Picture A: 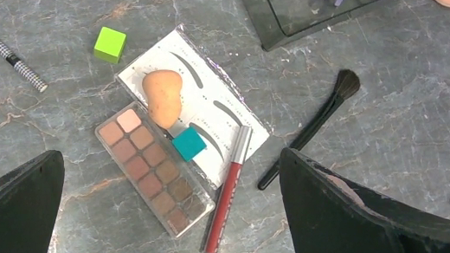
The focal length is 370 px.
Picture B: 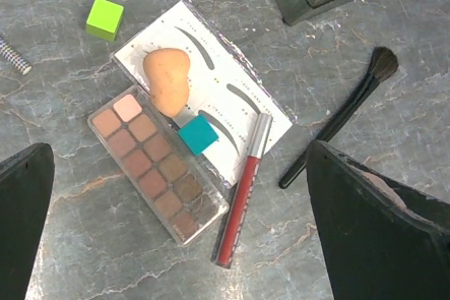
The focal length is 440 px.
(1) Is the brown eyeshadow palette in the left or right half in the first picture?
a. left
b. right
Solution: a
